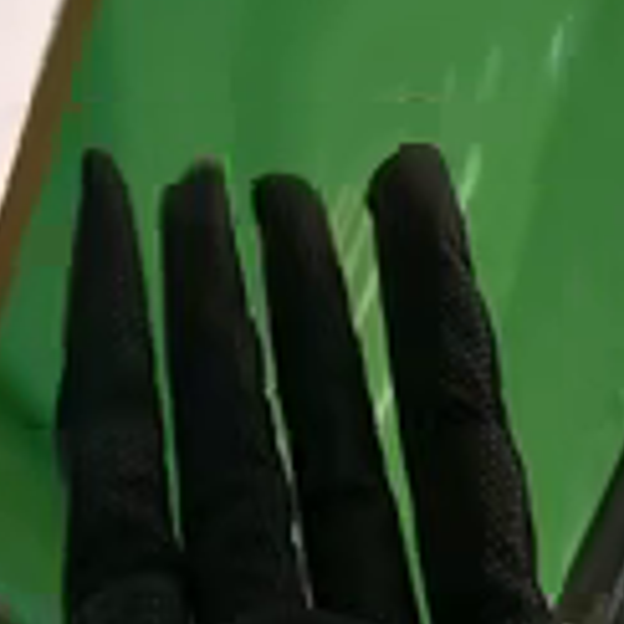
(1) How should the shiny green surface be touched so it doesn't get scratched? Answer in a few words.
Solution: Gently, with light pressure
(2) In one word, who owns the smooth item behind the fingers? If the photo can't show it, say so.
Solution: Unknown
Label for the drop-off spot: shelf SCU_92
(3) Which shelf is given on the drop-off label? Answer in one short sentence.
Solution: The label gives shelf SCU_92.
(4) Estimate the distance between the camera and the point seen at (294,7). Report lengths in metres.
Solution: Approx. 1.22m.
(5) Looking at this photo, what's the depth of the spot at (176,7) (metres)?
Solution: Approx. 1.19m.
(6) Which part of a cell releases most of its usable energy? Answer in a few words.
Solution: The mitochondria
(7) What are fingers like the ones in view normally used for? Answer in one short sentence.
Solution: They are used for gripping and holding things.
